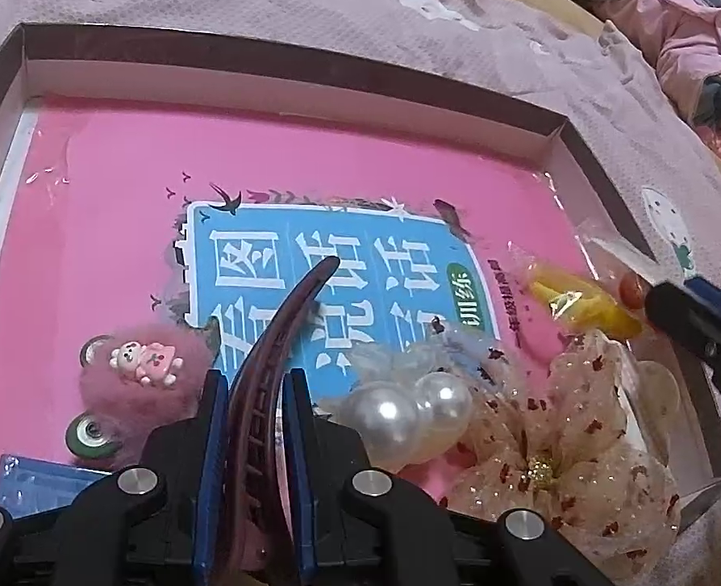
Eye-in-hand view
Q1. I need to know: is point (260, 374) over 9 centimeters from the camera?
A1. Yep.

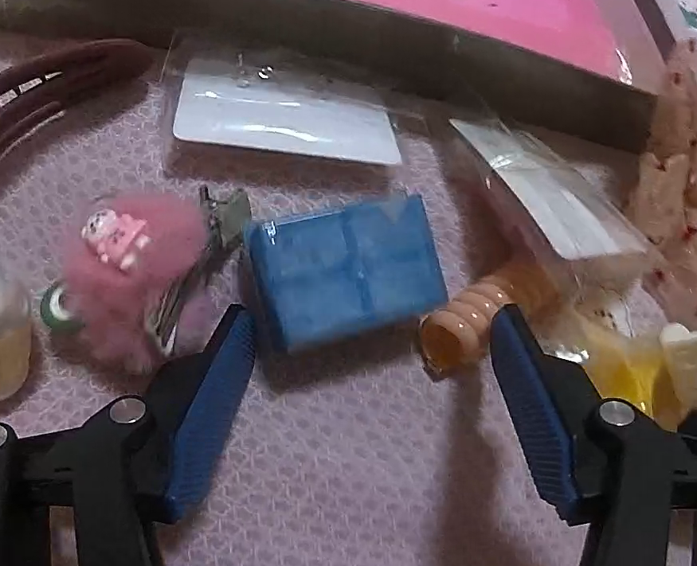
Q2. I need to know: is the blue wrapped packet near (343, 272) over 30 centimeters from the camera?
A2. Nope.

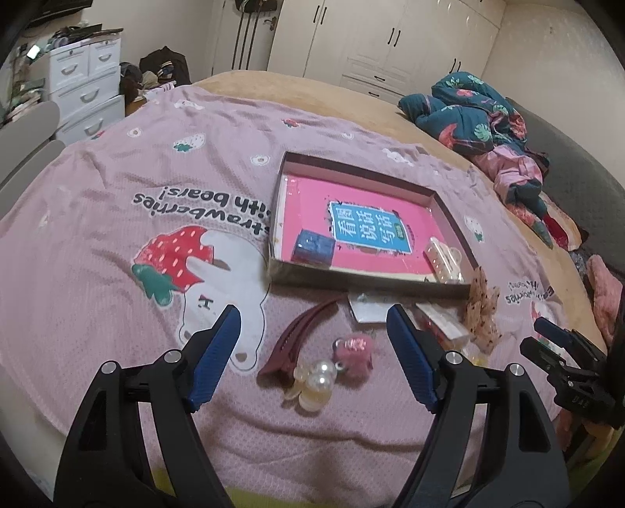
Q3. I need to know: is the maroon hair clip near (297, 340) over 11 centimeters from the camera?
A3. Yep.

